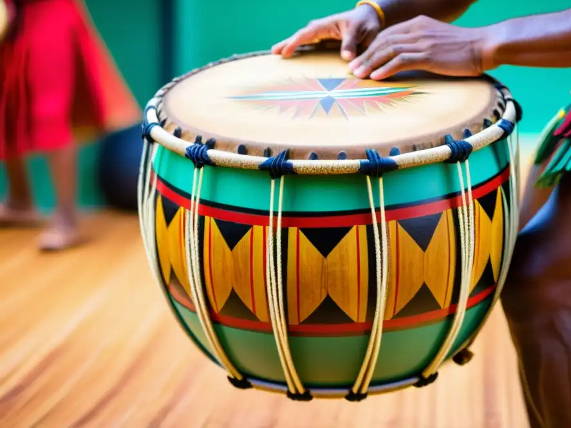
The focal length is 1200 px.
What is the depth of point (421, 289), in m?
1.43
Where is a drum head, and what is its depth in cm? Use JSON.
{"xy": [321, 106], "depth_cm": 146.0}
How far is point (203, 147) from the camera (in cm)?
138.9
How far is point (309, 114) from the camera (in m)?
1.44
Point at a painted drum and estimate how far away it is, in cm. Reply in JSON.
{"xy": [328, 217], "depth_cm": 137.6}
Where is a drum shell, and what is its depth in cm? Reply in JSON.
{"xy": [333, 264], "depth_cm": 138.9}
